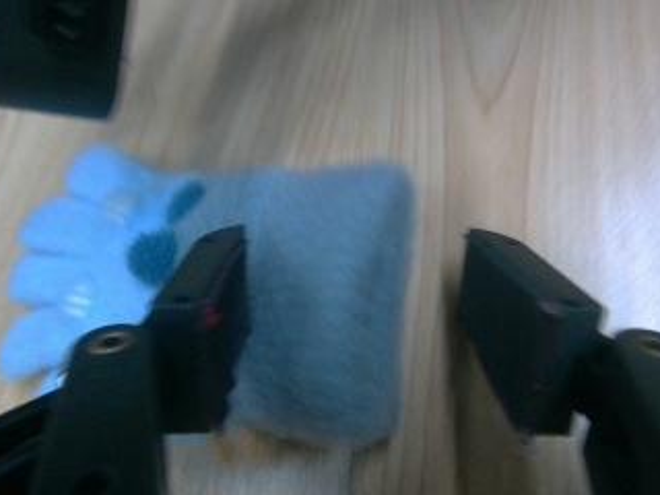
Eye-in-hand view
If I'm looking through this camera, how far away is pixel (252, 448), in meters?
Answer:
roughly 0.111 meters
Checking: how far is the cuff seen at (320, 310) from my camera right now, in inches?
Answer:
roughly 3.6 inches
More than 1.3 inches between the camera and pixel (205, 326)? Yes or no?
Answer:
yes
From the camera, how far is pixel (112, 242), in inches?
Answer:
roughly 4.9 inches
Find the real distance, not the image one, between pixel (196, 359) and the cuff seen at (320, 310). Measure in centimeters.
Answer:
roughly 2.9 centimeters
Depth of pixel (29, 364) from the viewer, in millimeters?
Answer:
roughly 126 millimeters
